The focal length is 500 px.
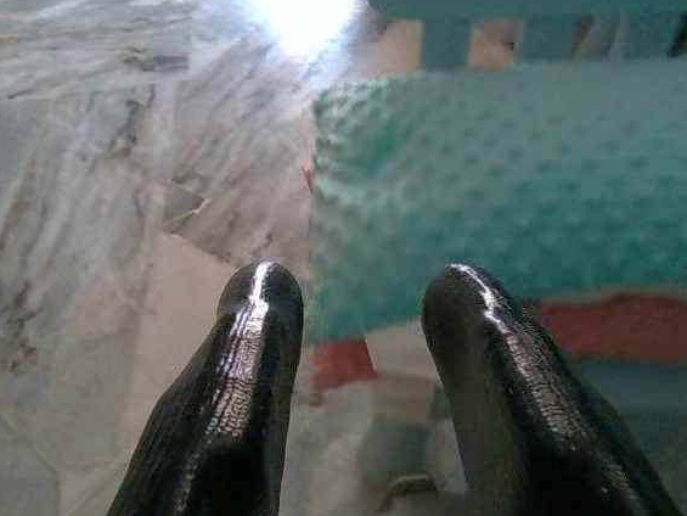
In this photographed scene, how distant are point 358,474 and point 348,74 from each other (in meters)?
0.926

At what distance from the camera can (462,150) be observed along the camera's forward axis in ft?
1.172

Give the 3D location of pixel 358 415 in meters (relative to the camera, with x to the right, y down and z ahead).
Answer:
(0.021, 0.233, 0.736)

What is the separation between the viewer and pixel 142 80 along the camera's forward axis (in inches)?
49.11

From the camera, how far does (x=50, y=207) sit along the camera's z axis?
100.7 centimetres

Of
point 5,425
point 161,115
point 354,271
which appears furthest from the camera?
point 161,115

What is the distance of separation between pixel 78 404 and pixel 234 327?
32.92 inches

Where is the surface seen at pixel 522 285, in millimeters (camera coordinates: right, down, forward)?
(119, 18, 332)

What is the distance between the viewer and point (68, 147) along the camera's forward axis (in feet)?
3.648

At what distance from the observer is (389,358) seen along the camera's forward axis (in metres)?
0.346

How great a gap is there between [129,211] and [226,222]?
0.210 metres

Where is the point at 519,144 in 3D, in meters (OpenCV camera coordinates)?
(0.123, -0.080, 0.347)

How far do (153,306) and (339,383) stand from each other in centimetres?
56.3

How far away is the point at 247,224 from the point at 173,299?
202 mm

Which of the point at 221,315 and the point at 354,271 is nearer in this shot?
the point at 221,315

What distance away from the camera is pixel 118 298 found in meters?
0.875

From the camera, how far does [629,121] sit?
0.349 meters

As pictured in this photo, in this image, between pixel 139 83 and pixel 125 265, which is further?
pixel 139 83

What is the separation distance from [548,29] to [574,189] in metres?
0.230

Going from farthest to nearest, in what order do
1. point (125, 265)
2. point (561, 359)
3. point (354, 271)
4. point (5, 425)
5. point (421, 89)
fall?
point (125, 265) > point (5, 425) > point (421, 89) > point (354, 271) > point (561, 359)

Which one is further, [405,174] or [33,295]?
[33,295]

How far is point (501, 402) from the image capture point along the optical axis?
0.067 m

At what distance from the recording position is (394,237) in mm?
338
